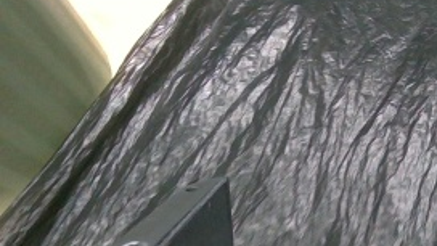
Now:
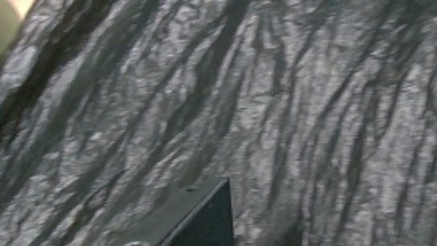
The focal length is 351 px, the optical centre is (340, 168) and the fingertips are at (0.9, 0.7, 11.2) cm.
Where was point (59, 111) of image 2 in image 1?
[144, 133]
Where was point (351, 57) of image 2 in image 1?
[373, 103]
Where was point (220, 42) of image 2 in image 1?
[273, 86]
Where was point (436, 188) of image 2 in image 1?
out of view
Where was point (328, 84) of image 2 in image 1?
[357, 122]
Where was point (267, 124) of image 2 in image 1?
[311, 149]
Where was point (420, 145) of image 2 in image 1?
[427, 170]
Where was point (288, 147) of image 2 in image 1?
[327, 166]
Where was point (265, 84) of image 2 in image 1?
[310, 120]
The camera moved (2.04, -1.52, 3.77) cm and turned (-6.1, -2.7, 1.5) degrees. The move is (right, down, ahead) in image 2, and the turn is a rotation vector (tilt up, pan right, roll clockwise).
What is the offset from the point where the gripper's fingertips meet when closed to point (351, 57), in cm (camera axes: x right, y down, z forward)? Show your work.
In image 1: (373, 103)
Lens distortion: small
Corrected for the turn = (373, 103) rotated by (6.1, 2.7, -1.5) degrees = (389, 62)
Parallax in x = 389 - 351 = 38 px
Pixels from centre = 389 - 340 = 49 px
Depth = (focal length · move right - pixels from centre · move ahead) / parallax = (351 · 2.04 - 49 · 3.77) / 38 = (716.04 - 184.73) / 38 = 531.31 / 38 = 14.0 cm
Right of the camera = (x - centre x) · depth / focal length = (351 - 340) · 14.0 / 351 = 0.4 cm
Down from the camera = (y - centre y) · depth / focal length = (57 - 168) · 14.0 / 351 = -4.4 cm
From the fingertips = (right, down, depth) - fingertips = (0.4, -4.4, 14.0) - (0.9, 0.7, 11.2) = (-0.5, -5.1, 2.8) cm
Is that point where the fingertips would close? no
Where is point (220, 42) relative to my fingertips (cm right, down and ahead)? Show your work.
In image 1: (273, 86)
Lens distortion: small
Corrected for the turn = (273, 86) rotated by (6.1, 2.7, -1.5) degrees = (286, 48)
Parallax in x = 286 - 220 = 66 px
Pixels from centre = 286 - 340 = -54 px
Depth = (focal length · move right - pixels from centre · move ahead) / parallax = (351 · 2.04 - (-54) · 3.77) / 66 = (716.04 - (-203.58)) / 66 = 919.62 / 66 = 13.9 cm
Right of the camera = (x - centre x) · depth / focal length = (220 - 340) · 13.9 / 351 = -4.8 cm
Down from the camera = (y - centre y) · depth / focal length = (42 - 168) · 13.9 / 351 = -5.0 cm
From the fingertips = (right, down, depth) - fingertips = (-4.8, -5.0, 13.9) - (0.9, 0.7, 11.2) = (-5.7, -5.7, 2.7) cm
Is that point where the fingertips would close? no
